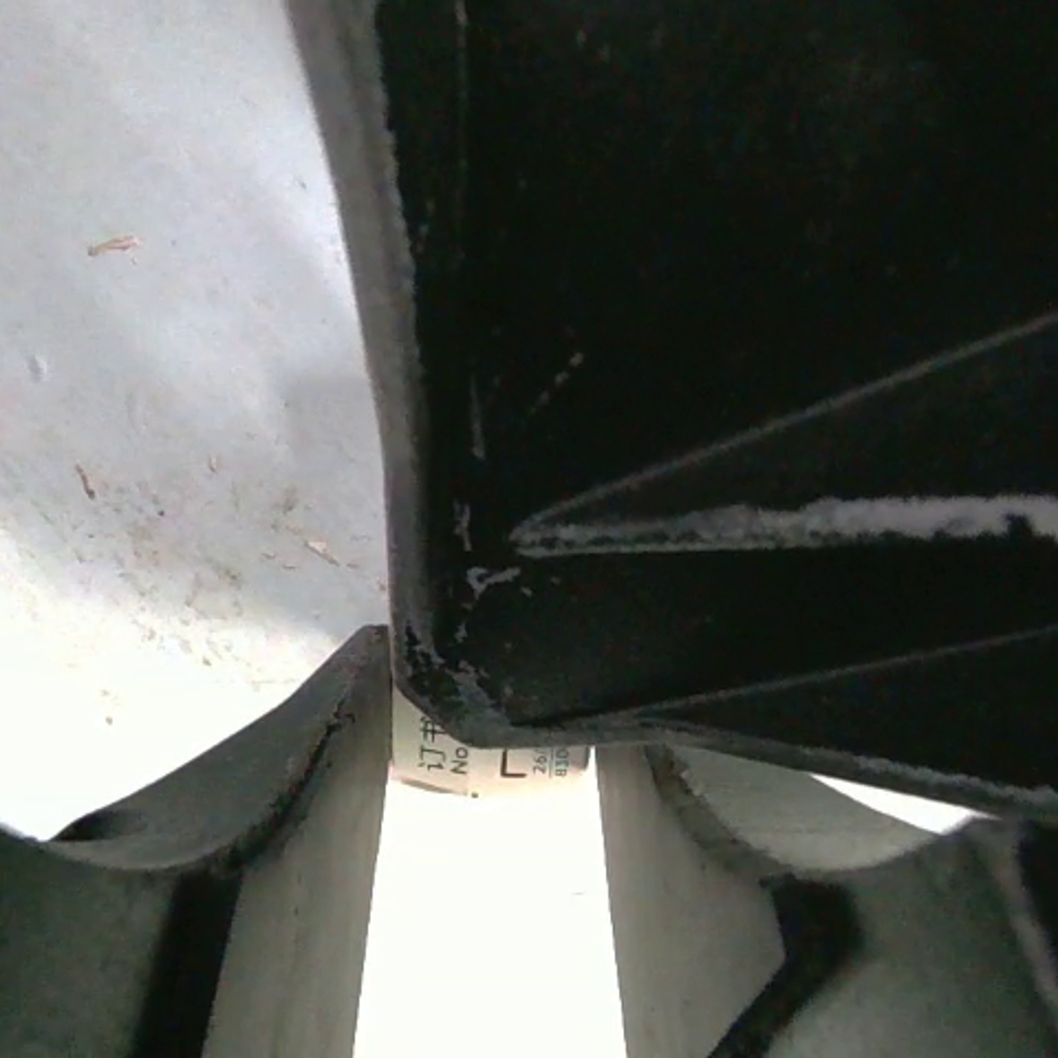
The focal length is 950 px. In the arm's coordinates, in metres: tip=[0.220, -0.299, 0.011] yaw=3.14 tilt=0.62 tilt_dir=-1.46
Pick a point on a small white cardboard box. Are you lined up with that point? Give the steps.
Small white cardboard box: at (470, 770)
Where the gripper would land if it went straight down: (493, 634)
Offset right in the image ≈ -0.002 m
Offset up in the image ≈ -0.015 m
Image right, in the arm's axes = (cos(yaw), sin(yaw)) = (cos(3.14), sin(3.14)) = (-1.000, 0.002)
Image up, in the arm's axes = (-sin(yaw), cos(yaw)) = (-0.002, -1.000)
Move = offset right × image right + offset up × image up = -0.002 × (-1.000, 0.002) + (-0.015) × (-0.002, -1.000) = (0.002, 0.015) m
Goal = tip + move = (0.220, -0.299) + (0.002, 0.015) = (0.222, -0.284) m
Distance to move = √(0.002² + 0.015²) = 0.015 m
Lined up (within 0.02 m)? 0.015 < 0.02, so yes
